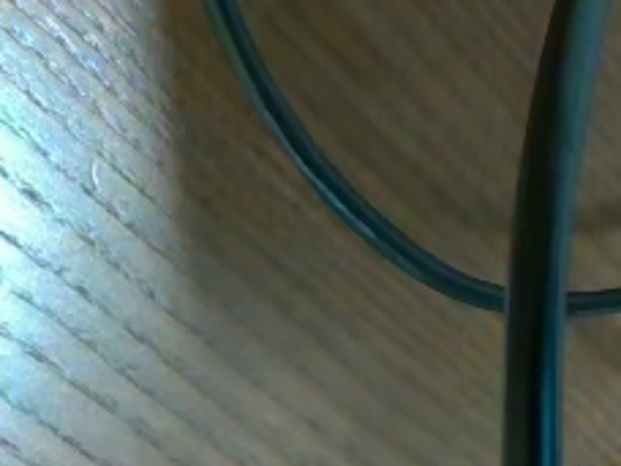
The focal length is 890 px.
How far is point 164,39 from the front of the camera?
14.0cm

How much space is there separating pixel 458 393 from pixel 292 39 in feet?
0.239

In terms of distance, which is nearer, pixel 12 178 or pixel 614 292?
pixel 12 178

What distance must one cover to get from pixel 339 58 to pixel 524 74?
0.106ft

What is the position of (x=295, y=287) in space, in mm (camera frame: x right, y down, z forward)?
(-2, 9, 156)

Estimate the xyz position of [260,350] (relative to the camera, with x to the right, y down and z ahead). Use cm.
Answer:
(-0.7, 2.0, 15.9)

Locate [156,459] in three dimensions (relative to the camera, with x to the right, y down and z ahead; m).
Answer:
(-0.024, 0.038, 0.162)

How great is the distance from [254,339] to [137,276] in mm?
22

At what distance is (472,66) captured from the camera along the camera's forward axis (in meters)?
0.148

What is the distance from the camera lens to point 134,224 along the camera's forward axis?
14.8 centimetres

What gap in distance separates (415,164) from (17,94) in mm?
60

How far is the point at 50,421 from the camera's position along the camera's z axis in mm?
157

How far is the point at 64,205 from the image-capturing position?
14.6 centimetres

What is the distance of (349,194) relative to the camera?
0.494ft

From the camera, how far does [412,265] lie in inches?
6.17

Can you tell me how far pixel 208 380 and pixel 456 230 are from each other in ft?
0.161

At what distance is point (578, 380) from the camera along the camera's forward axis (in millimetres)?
173

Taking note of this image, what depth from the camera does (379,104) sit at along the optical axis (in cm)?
14.8

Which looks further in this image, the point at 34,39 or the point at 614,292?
the point at 614,292
